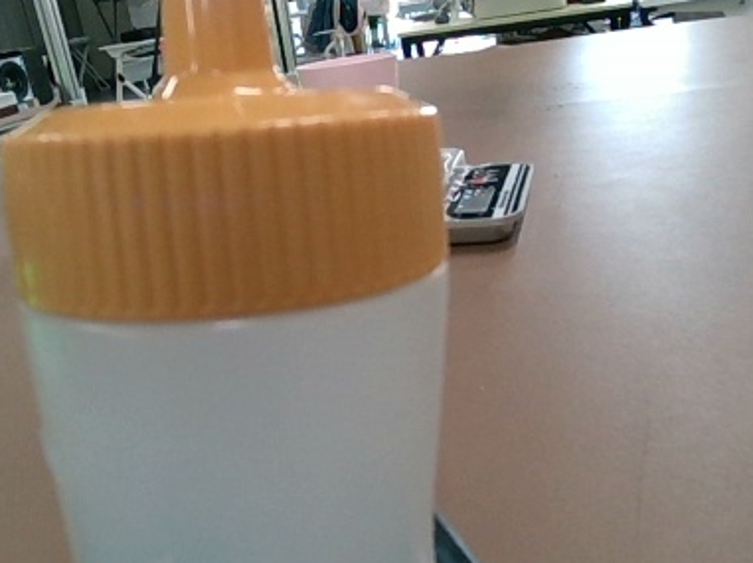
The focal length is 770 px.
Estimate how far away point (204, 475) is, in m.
0.078
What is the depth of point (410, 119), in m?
0.080
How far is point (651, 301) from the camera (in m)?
0.391
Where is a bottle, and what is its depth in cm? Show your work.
Location: (230, 433)
Edge pixels: (13, 257), (448, 253)
Size in pixels = √((448 - 13)² + (257 - 253)²) = 435 px
Real size ≈ 4.7 cm
Distance = focal length · real size / size in pixels = 770 · 4.7 / 435 = 8.3 cm
